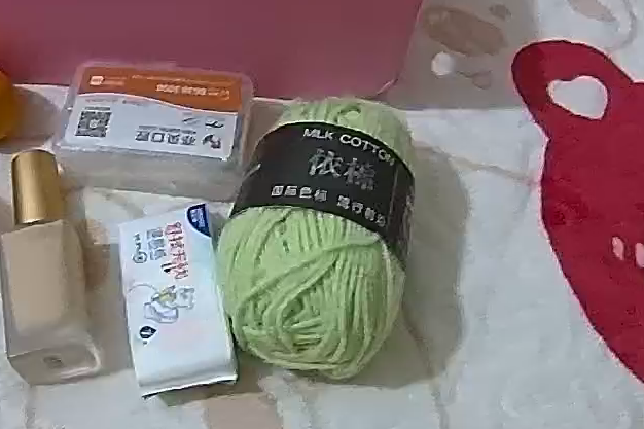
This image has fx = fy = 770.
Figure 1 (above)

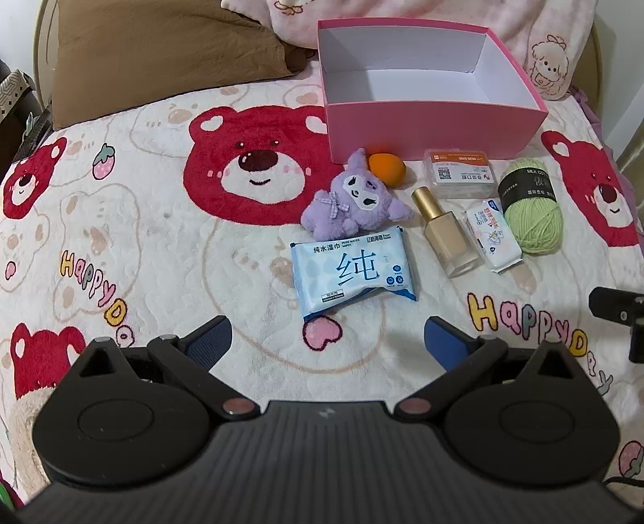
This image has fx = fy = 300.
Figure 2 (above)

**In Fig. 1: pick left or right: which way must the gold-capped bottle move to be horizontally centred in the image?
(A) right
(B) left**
A

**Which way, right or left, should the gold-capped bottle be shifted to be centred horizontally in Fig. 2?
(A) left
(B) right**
A

